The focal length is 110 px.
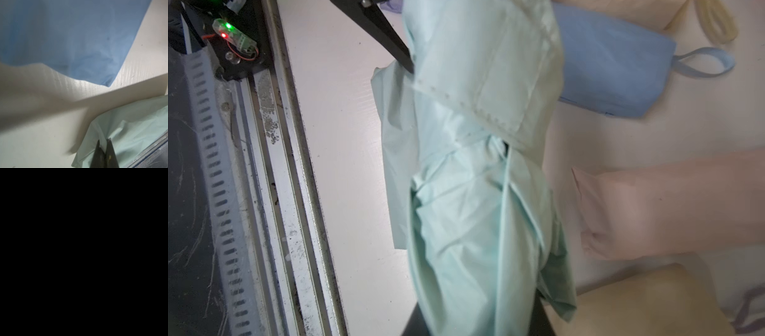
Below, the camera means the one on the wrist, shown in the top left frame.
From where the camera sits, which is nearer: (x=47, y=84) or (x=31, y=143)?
(x=47, y=84)

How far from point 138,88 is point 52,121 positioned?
0.106 meters

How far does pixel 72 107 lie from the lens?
11.0 centimetres

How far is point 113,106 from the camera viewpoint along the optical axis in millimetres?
129

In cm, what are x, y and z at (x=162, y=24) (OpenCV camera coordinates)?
(8.3, -5.9, 10.0)

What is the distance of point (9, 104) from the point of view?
89mm

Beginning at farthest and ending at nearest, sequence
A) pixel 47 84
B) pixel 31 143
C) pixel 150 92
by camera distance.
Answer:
pixel 150 92 → pixel 31 143 → pixel 47 84

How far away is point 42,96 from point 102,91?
0.182 ft

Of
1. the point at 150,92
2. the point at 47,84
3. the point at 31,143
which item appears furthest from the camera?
the point at 150,92

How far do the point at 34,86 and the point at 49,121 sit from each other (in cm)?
3.6

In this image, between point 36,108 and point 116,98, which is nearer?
point 36,108

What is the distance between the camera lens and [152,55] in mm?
113

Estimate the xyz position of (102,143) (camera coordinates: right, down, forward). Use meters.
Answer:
(0.015, 0.045, 0.084)

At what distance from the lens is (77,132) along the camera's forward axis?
0.129m

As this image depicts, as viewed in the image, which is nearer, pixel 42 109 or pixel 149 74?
pixel 42 109

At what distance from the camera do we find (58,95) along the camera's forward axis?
0.326ft

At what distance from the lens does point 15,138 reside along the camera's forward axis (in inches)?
4.07

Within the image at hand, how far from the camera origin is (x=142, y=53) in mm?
106

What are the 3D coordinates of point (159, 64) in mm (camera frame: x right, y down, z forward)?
(99, -24, 124)

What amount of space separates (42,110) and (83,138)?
2.60 inches

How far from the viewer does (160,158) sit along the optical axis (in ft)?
1.125

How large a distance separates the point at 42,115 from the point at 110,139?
6.3 centimetres

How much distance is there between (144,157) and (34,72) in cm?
33.7
